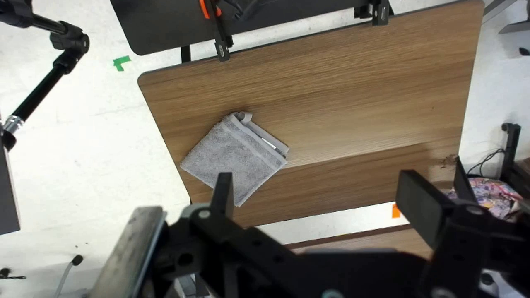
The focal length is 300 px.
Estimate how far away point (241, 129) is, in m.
0.623
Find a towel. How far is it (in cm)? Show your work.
Position in the image: (238, 149)
Endpoints: (208, 132), (262, 184)
Size in pixels = √((262 − 208)² + (184 − 132)²) = 75 px
Actual size ≈ 17.5 cm
Distance = focal length × actual size / size in pixels = 300 × 17.5 / 75 = 70.0 cm
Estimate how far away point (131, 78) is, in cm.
130.0
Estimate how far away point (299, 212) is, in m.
0.791
